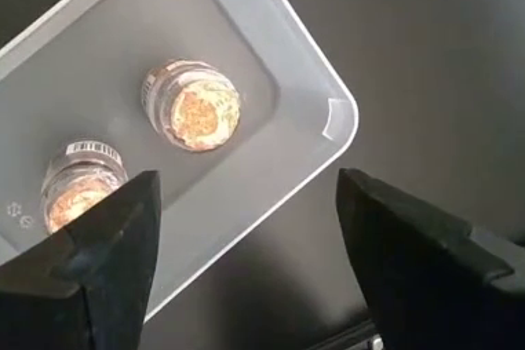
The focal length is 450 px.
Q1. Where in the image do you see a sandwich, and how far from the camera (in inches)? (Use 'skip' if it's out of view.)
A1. skip

